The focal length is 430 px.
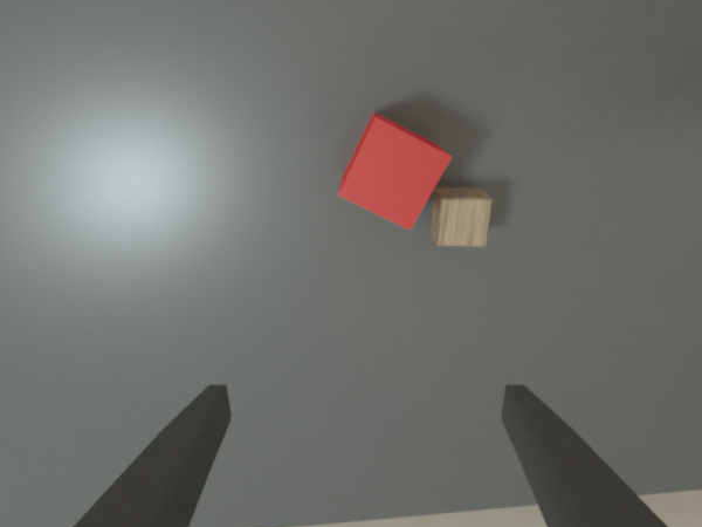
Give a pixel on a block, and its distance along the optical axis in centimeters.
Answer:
[392,171], 29.7 centimeters

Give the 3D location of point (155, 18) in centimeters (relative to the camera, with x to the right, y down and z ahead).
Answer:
(-14.3, -17.8, 31.6)

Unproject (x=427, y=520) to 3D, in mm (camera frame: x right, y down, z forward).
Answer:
(116, 391, 654)

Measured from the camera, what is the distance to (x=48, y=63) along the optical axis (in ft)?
1.080

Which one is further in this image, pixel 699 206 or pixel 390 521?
pixel 390 521

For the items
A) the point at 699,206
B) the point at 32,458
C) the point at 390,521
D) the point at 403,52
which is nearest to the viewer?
the point at 403,52

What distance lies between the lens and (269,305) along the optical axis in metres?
0.405

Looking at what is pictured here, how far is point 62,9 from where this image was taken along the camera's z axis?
0.315 meters

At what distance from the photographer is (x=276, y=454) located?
0.477 metres

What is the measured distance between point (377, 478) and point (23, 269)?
1.371 feet

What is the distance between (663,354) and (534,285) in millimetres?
152

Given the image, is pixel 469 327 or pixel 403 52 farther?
pixel 469 327

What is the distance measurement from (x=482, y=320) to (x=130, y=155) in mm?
339

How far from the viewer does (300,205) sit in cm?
36.7

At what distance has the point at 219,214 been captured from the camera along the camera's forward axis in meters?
0.372

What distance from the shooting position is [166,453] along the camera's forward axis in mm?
90

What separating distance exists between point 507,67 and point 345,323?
25.1cm

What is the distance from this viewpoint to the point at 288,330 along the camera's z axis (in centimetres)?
41.5
